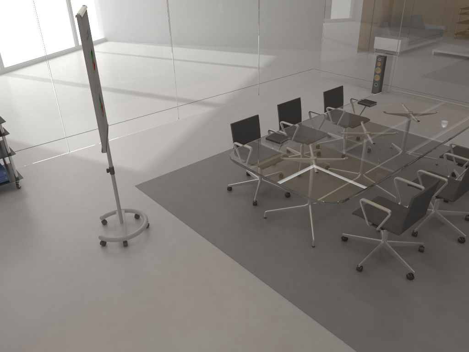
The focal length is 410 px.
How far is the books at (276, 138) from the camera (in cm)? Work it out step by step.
Endpoints: (267, 135), (286, 140)
True size ≈ 21.1 cm
Size in the image = √((286 - 267)² + (140 - 135)²) = 20 px
Depth = focal length · true size / size in the image = 410 · 21.1 / 20 = 432.6 cm
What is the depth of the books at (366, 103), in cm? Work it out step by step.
Endpoints: (358, 100), (376, 105)
True size ≈ 22.9 cm
Size in the image = √((376 - 358)² + (105 - 100)²) = 19 px
Depth = focal length · true size / size in the image = 410 · 22.9 / 19 = 494.2 cm
